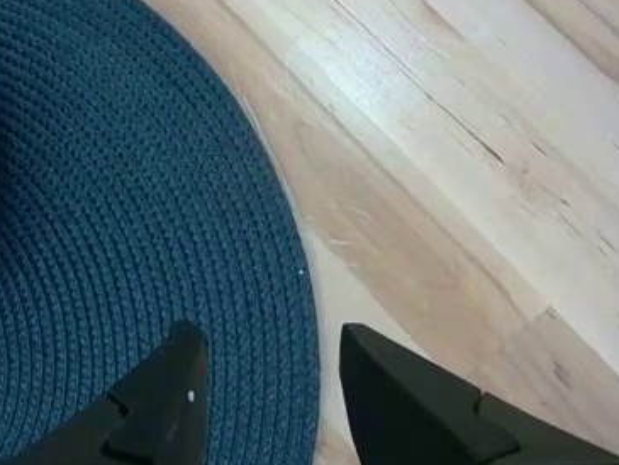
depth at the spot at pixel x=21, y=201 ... 8.2in.
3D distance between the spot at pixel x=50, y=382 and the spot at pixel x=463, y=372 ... 6.2in.
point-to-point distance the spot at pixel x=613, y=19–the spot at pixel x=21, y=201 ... 8.9in.
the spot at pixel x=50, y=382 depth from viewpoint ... 8.0in.
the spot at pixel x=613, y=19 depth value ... 8.3in.
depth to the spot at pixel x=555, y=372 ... 8.0in.
